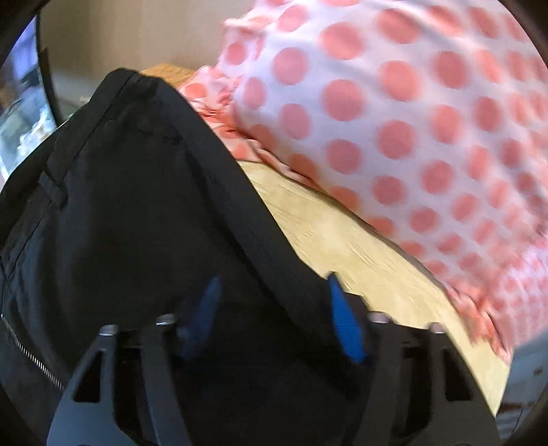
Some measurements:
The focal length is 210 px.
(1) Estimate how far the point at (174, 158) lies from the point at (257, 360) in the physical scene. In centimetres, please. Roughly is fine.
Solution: Straight line: 15 centimetres.
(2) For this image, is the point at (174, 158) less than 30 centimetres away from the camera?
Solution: Yes
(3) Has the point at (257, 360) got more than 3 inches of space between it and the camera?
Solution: Yes
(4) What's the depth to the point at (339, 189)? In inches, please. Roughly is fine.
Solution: 6 inches, roughly.
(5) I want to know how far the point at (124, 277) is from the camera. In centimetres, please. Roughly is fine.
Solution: Estimated at 9 centimetres.
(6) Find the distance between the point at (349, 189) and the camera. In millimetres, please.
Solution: 152 millimetres, roughly.
